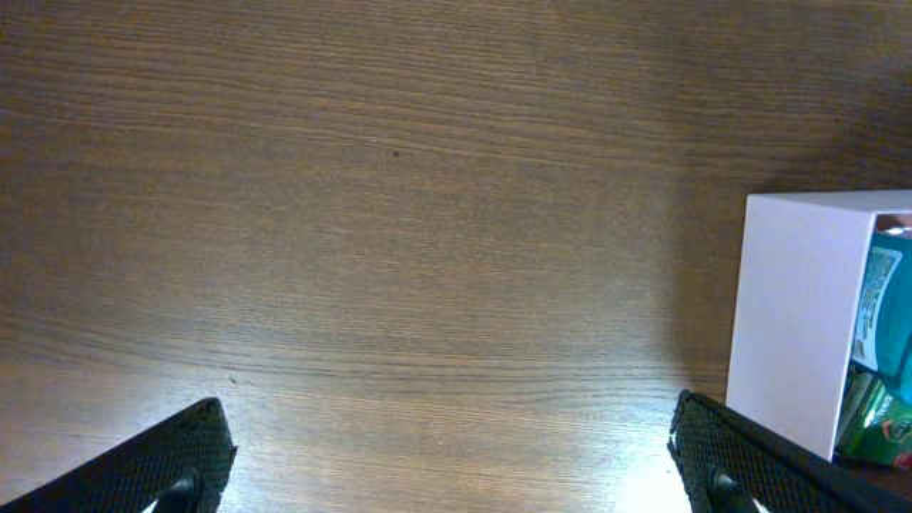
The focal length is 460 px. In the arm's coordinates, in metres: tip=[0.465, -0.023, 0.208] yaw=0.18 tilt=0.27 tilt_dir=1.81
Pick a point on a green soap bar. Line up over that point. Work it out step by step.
Green soap bar: pixel (875, 415)
Spot straight below the gripper: (462, 247)
Error right in the picture: about 0.267 m
Error up in the picture: about -0.102 m
Picture right, in the arm's axes = (cos(yaw), sin(yaw)) = (cos(0.18), sin(0.18)) = (0.984, 0.179)
Picture up, in the arm's axes = (-sin(yaw), cos(yaw)) = (-0.179, 0.984)
Move = error right * picture right + error up * picture up = 0.267 * (0.984, 0.179) + (-0.102) * (-0.179, 0.984) = (0.281, -0.053) m
Goal = tip + move = (0.465, -0.023) + (0.281, -0.053) = (0.746, -0.076) m
Distance to move = sqrt(0.281^2 + (-0.053)^2) = 0.286 m
Already lined up (within 0.02 m)? 0.286 >= 0.02, so no
